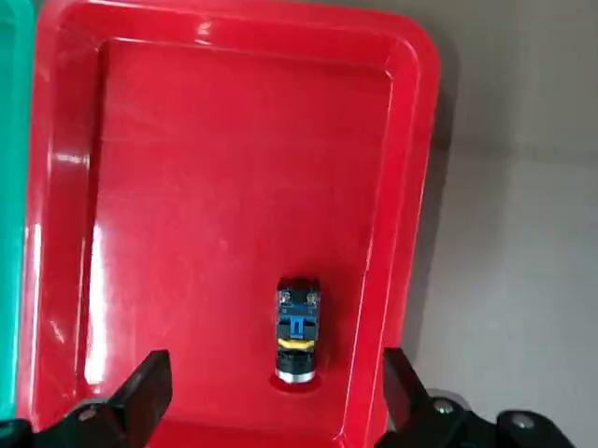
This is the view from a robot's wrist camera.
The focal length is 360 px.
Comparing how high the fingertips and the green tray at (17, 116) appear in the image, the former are lower.
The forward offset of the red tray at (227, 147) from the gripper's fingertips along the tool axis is 12 centimetres.
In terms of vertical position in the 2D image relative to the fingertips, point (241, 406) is further down.
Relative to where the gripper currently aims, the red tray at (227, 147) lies 5 centimetres left and 10 centimetres up.
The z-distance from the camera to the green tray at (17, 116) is 24 centimetres.
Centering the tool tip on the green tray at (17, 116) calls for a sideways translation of 18 centimetres left.
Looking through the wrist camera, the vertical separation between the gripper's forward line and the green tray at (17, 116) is 12 centimetres up.
